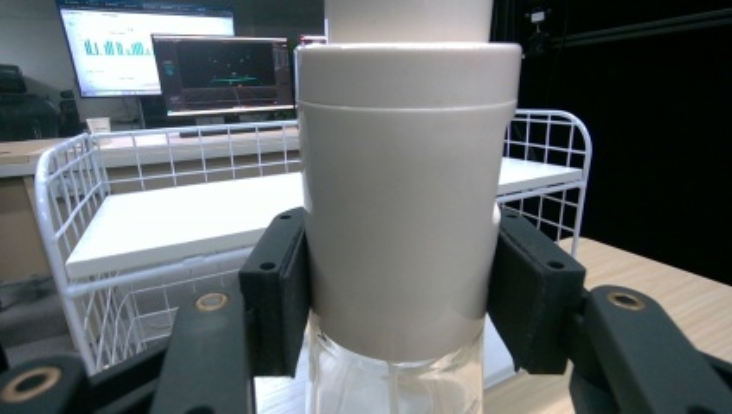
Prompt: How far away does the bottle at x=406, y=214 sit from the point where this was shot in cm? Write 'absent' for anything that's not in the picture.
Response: 7 cm

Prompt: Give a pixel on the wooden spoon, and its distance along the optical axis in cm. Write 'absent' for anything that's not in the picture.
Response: absent

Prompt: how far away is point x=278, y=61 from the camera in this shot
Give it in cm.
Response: 178 cm

